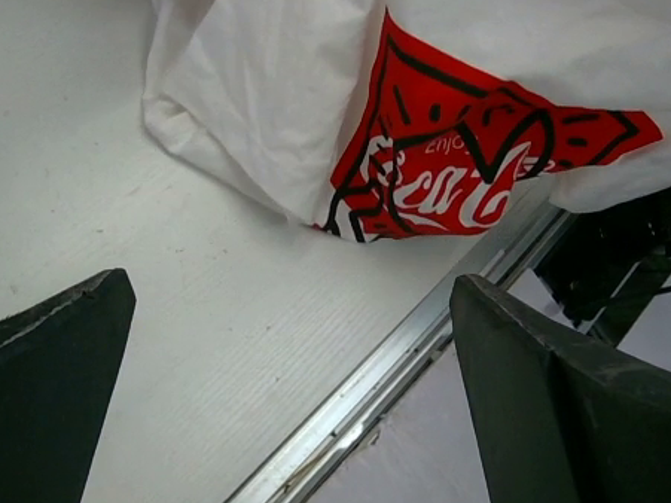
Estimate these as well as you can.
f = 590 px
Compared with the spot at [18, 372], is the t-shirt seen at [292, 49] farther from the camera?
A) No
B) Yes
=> B
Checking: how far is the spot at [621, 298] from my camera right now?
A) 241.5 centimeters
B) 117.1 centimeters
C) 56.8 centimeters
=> C
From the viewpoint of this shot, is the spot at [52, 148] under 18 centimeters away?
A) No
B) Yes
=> A
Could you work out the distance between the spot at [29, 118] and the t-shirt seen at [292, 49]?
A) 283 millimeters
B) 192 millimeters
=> B
